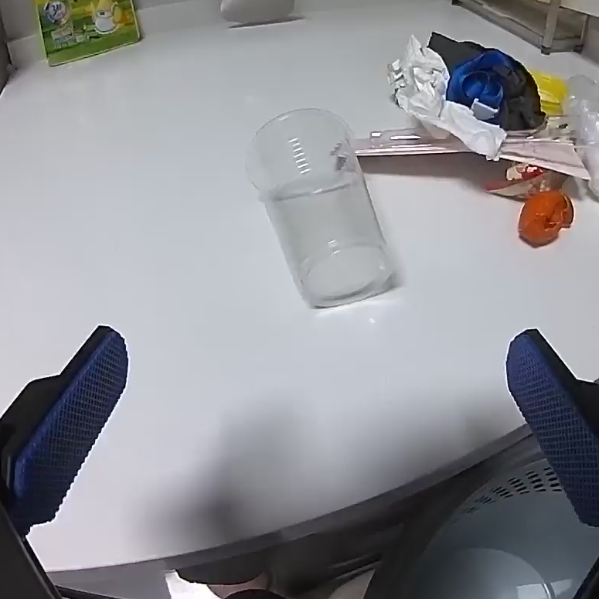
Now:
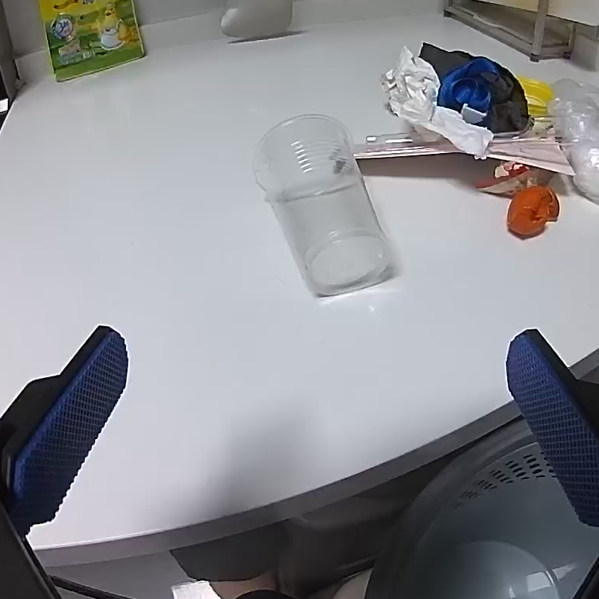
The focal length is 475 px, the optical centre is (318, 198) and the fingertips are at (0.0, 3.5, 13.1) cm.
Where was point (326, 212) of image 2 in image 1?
[324, 214]
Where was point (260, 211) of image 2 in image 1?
[252, 211]
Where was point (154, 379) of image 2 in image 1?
[149, 385]
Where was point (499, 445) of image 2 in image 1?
[503, 464]
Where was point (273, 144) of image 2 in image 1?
[269, 139]
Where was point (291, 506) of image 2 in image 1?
[293, 532]
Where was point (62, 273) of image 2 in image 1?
[48, 272]
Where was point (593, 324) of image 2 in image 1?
out of view
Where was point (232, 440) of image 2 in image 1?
[225, 444]
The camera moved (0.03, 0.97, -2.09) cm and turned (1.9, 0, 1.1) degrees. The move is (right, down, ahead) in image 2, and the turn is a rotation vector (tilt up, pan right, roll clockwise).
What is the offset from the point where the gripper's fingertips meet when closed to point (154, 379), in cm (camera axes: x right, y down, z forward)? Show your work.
Match in image 1: (149, 385)
Lens distortion: too large to triangulate
Estimated depth ≈ 21.8 cm
Right of the camera ≈ -8.3 cm
Down from the camera ≈ 9.2 cm
Offset = (right, down, depth) - fingertips = (-8.3, 9.2, 21.8) - (0.0, 3.5, 13.1) = (-8.3, 5.7, 8.7) cm
Would closing now pinch that exact spot? no
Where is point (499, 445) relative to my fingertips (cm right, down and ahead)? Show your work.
Match in image 1: (503, 464)
Lens distortion: too large to triangulate
Estimated depth ≈ 24.7 cm
Right of the camera ≈ 11.1 cm
Down from the camera ≈ 15.1 cm
Offset = (right, down, depth) - fingertips = (11.1, 15.1, 24.7) - (0.0, 3.5, 13.1) = (11.1, 11.6, 11.6) cm
Would closing now pinch that exact spot? no
